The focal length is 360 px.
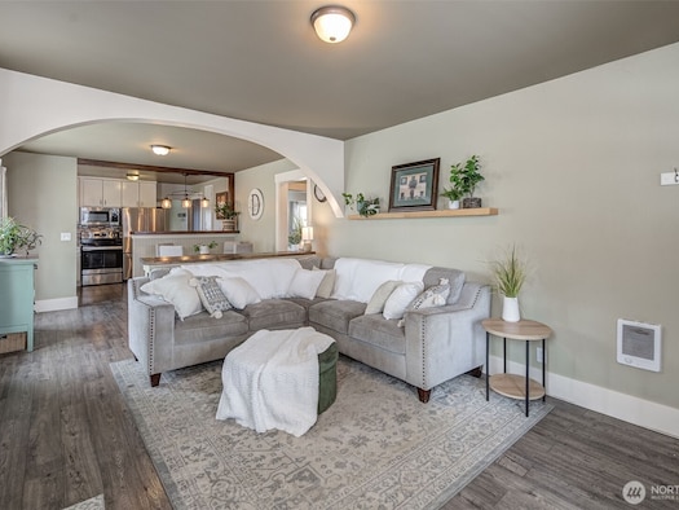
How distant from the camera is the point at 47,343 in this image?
383 cm

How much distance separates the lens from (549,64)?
259 cm

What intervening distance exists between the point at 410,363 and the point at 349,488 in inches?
45.2

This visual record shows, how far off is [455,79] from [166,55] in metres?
2.09

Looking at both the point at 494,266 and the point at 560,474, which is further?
the point at 494,266

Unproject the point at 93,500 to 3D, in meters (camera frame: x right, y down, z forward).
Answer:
(-1.17, 1.16, 1.65)

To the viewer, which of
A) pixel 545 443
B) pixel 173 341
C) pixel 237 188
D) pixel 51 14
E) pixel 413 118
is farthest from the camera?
pixel 237 188

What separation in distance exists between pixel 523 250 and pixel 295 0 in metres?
2.50

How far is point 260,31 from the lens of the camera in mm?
2057

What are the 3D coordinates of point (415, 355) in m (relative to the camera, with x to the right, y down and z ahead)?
(0.57, 0.75, 2.75)

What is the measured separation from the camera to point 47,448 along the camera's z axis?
2.02 metres

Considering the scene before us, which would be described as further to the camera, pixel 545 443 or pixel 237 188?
pixel 237 188

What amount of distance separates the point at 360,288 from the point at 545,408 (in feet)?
6.32

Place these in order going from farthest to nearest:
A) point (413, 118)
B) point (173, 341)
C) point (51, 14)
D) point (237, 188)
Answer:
point (237, 188) > point (413, 118) > point (173, 341) > point (51, 14)

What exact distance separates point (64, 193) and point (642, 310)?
7136mm

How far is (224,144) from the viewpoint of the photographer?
4912mm

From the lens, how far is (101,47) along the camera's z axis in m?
2.20

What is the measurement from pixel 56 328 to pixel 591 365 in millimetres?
5719

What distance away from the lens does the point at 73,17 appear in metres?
1.88

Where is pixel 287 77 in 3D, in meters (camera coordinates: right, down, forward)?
(-0.39, -1.33, 2.68)

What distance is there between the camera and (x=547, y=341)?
9.79 feet

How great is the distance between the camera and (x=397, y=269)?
374 cm

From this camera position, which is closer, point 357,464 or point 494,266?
point 357,464
